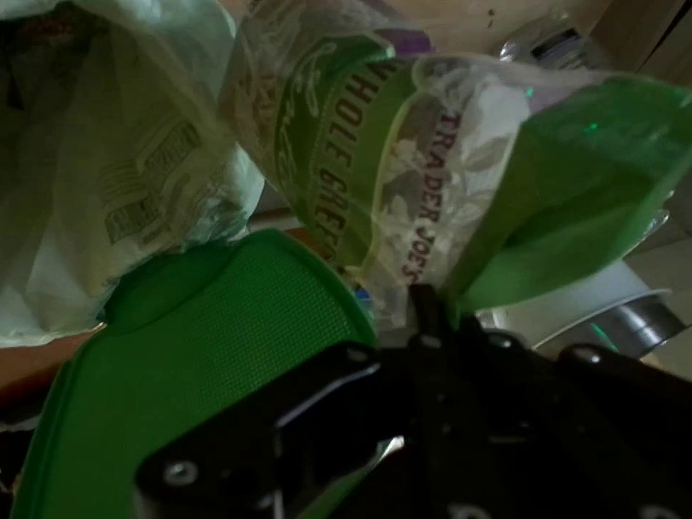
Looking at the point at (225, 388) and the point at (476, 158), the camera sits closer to the point at (476, 158).
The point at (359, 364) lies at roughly 12 centimetres from the camera.
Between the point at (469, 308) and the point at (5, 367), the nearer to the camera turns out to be the point at (469, 308).
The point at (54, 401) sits 38 centimetres from the camera.
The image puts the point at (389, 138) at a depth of 15 centimetres.
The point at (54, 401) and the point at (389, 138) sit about 36 centimetres from each other.
